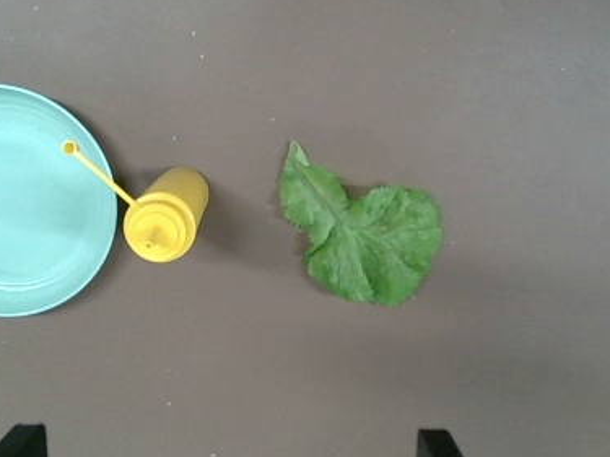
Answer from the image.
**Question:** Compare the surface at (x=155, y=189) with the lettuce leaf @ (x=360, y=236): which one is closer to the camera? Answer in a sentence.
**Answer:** From the camera's viewpoint, the closer of the surface at (x=155, y=189) and the lettuce leaf @ (x=360, y=236) is the surface at (x=155, y=189).

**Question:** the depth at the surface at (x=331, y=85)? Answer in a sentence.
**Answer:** The range from the camera to the surface at (x=331, y=85) is 540mm.

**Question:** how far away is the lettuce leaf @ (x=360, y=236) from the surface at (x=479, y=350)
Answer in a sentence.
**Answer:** The surface at (x=479, y=350) and the lettuce leaf @ (x=360, y=236) are 164mm apart.

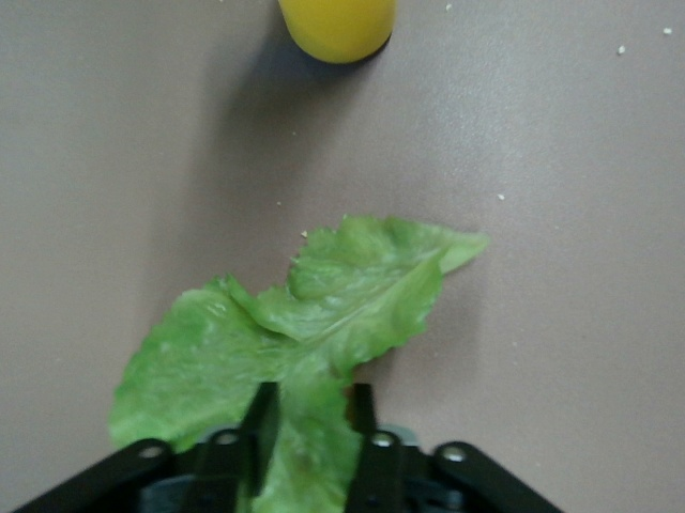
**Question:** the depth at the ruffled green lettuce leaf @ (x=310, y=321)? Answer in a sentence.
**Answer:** The range from the camera to the ruffled green lettuce leaf @ (x=310, y=321) is 154mm.

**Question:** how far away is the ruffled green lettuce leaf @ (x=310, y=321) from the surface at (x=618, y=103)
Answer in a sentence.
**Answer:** The surface at (x=618, y=103) and the ruffled green lettuce leaf @ (x=310, y=321) are 153mm apart.

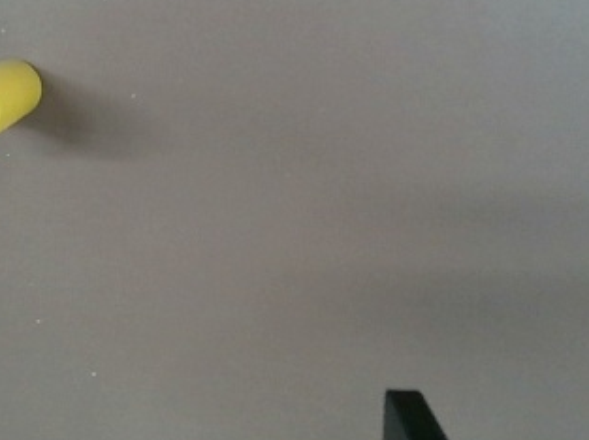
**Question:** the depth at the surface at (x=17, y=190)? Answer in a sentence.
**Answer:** The range from the camera to the surface at (x=17, y=190) is 589mm.

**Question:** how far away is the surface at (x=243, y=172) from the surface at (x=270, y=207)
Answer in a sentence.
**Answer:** The surface at (x=270, y=207) and the surface at (x=243, y=172) are 38mm apart.

